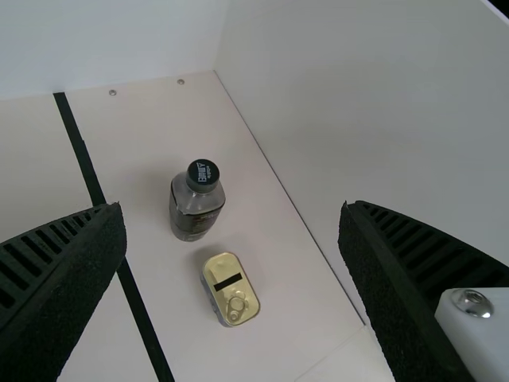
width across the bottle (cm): 7
